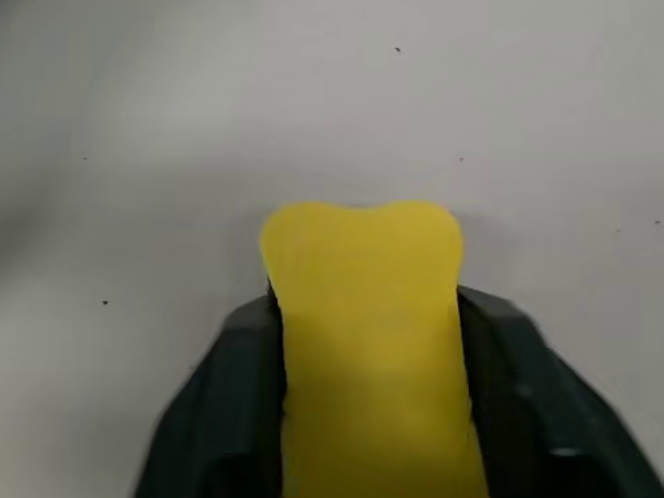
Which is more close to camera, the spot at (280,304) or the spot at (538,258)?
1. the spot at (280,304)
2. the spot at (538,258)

1

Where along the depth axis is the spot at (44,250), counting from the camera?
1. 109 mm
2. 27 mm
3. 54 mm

1

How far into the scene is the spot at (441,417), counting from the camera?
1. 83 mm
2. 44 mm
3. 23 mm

1

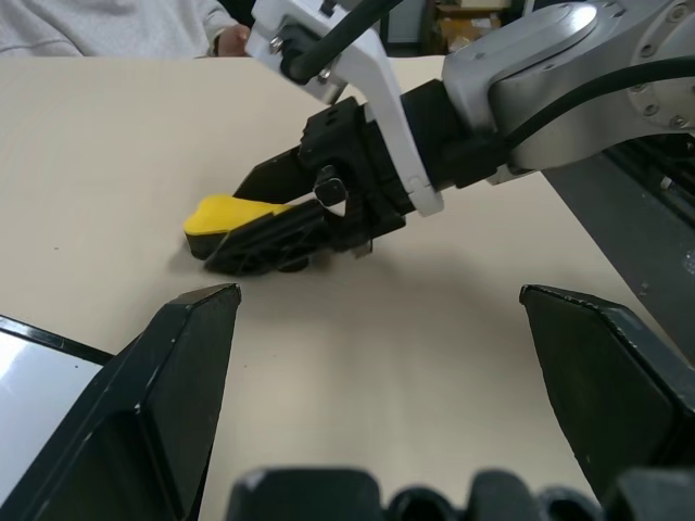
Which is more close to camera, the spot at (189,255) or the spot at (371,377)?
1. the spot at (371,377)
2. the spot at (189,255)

1

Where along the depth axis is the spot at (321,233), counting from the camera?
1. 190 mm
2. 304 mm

1

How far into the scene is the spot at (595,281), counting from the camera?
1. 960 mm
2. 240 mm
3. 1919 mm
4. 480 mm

2

